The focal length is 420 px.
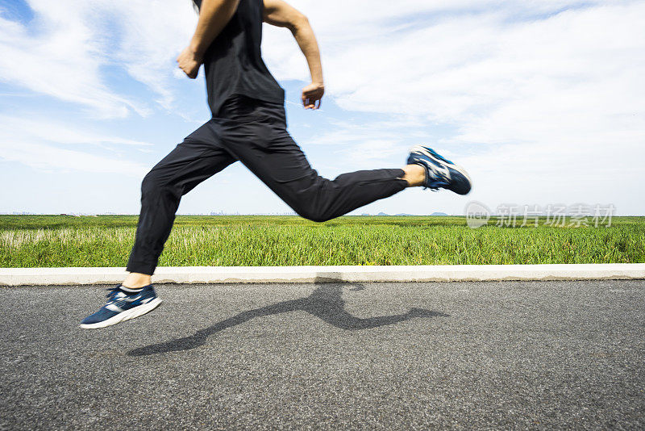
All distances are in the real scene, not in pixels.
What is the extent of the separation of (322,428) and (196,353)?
1137mm

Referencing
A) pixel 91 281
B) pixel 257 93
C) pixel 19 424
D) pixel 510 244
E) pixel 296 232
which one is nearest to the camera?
pixel 19 424

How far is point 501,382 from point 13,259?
25.4 ft

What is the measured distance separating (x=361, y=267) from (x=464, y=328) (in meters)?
2.06

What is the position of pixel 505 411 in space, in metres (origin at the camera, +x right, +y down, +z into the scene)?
(0.76, 0.81, 1.73)

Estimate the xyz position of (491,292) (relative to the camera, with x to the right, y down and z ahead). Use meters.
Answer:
(1.70, 0.77, 4.18)

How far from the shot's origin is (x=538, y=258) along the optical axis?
652 centimetres

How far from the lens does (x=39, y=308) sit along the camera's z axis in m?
3.59

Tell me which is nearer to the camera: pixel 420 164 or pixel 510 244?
pixel 420 164

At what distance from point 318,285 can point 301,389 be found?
2.62m

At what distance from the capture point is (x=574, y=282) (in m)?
4.77

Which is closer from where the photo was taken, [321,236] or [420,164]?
[420,164]

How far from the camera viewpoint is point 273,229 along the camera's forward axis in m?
11.6

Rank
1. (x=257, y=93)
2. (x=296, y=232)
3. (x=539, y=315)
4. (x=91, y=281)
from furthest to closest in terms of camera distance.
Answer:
(x=296, y=232) > (x=91, y=281) > (x=539, y=315) > (x=257, y=93)

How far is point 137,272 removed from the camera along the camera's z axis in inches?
93.9

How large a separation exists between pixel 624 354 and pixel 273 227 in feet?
37.8

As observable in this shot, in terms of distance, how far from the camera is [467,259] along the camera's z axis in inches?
257

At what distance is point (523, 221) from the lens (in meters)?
21.2

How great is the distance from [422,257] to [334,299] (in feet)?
11.0

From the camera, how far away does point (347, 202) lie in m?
2.39

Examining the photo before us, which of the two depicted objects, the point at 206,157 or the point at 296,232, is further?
the point at 296,232

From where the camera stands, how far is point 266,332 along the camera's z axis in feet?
9.34

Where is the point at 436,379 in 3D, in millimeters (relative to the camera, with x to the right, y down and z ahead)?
(559, 804, 2037)
